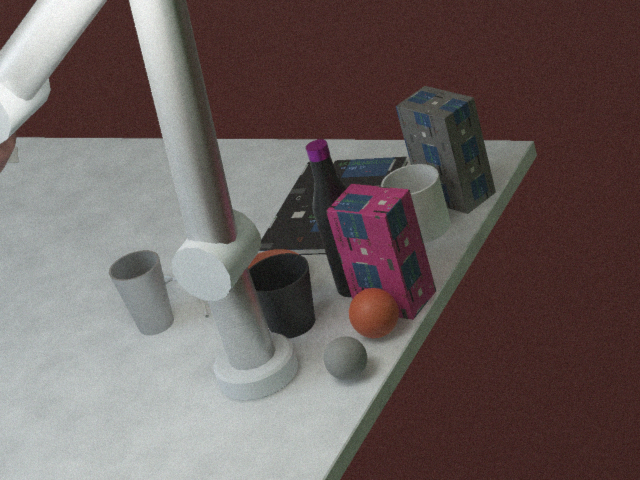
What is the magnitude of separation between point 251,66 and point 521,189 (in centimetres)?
137.9

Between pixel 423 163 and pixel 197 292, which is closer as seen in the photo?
pixel 197 292

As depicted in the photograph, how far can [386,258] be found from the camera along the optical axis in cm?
210.5

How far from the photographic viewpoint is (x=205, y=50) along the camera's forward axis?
5448 mm

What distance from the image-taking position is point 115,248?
8.263 feet

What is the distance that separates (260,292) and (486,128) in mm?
2450

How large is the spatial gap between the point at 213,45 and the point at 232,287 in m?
3.54

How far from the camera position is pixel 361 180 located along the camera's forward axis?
8.130 ft

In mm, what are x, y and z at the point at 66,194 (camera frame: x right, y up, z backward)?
(-431, 77, -2718)

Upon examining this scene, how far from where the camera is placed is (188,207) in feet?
6.42

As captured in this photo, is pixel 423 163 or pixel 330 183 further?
pixel 423 163

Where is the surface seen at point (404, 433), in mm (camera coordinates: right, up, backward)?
(183, -418, -3455)

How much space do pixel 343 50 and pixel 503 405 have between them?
6.550 ft

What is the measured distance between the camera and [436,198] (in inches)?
89.70

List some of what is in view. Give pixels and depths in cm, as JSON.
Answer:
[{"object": "cup", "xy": [143, 290], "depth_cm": 223.1}]

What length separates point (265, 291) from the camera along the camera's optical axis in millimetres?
2133

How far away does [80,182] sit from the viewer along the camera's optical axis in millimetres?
2742

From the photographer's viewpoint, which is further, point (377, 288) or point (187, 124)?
point (377, 288)
